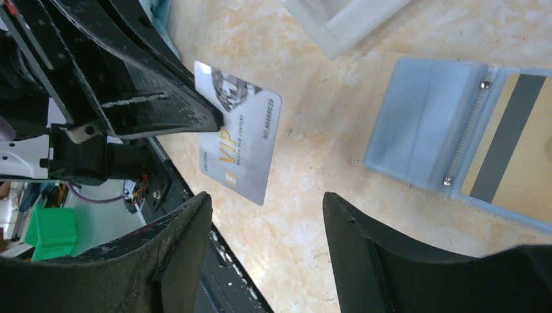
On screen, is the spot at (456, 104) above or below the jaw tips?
above

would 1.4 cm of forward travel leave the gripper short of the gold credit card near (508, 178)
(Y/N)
Y

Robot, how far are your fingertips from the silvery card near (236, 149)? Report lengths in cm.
3.8 cm

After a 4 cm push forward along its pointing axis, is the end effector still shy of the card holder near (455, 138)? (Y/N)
Y

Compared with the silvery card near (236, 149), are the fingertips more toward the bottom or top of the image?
bottom

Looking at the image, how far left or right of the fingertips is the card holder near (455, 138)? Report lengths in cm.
right 13.4 cm

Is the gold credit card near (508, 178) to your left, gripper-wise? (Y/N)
N

